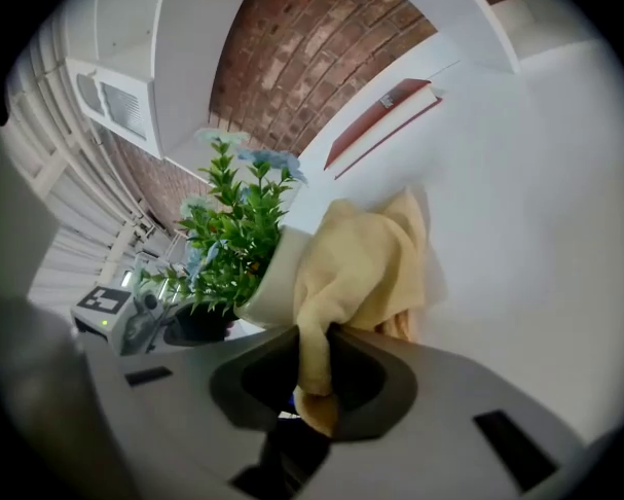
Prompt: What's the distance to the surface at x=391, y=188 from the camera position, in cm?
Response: Roughly 17.2 centimeters from the viewpoint.

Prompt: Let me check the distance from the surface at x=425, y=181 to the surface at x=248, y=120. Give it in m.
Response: My estimate is 0.715 meters.

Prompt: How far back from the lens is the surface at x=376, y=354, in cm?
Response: I'd say 6.0 centimeters.

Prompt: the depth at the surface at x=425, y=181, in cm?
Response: Somewhere near 13.2 centimeters.

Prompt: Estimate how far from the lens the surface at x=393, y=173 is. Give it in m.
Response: Roughly 0.180 meters from the viewpoint.

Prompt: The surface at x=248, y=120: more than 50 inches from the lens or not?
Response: no

